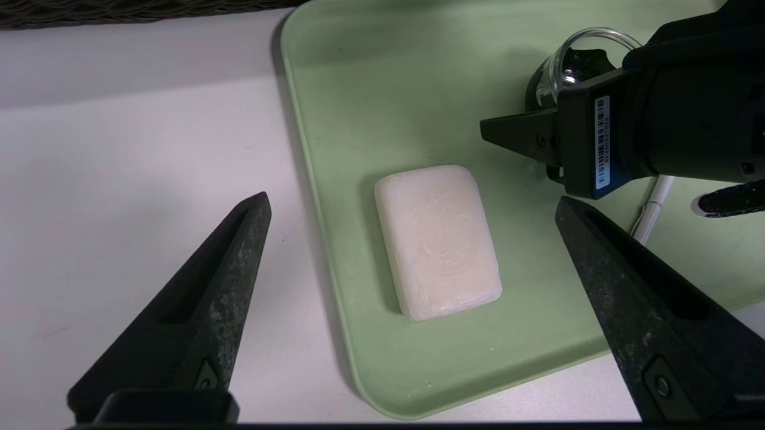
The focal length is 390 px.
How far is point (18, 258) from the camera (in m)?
0.206
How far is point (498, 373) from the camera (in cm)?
24.0
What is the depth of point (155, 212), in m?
0.223
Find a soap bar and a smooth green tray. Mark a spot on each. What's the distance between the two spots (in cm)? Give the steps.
Soap bar: pixel (442, 257), depth ≈ 21.9 cm
Smooth green tray: pixel (413, 67), depth ≈ 27.0 cm
Offset across the image ≈ 12.9 cm
Depth offset = 27.0 - 21.9 = 5.1 cm
Straight-line distance = √(offset across the image² + depth offset²) = √(12.9² + 5.1²) = 13.9 cm
